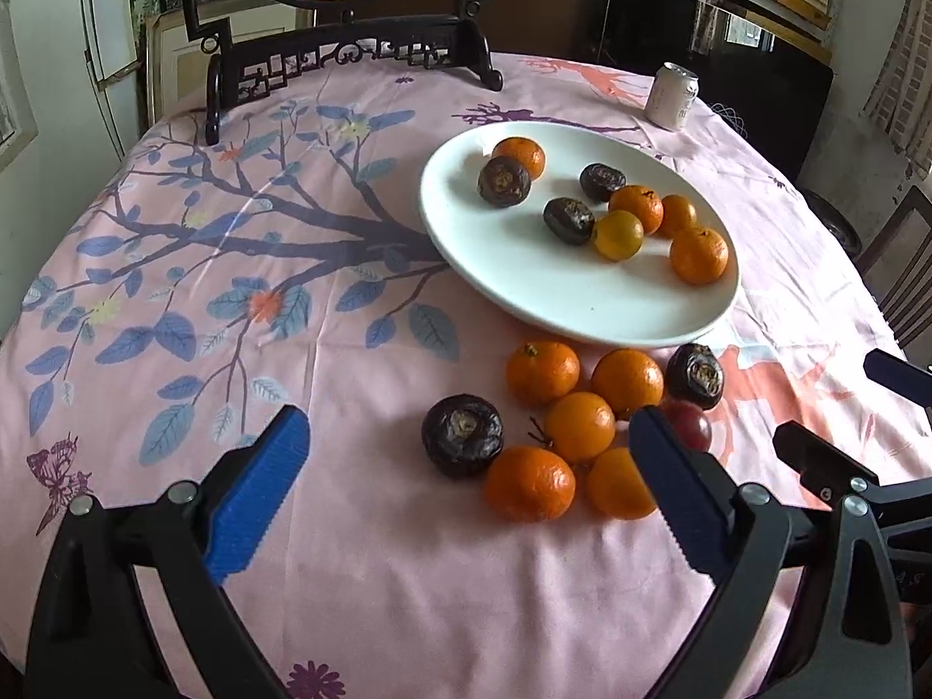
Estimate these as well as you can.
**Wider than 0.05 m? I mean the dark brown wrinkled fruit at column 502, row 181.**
No.

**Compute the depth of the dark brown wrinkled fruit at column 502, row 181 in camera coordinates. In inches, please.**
11.7 in.

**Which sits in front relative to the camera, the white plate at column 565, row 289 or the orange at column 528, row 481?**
The orange.

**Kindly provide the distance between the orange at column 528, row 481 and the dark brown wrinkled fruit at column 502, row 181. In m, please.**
0.214 m.

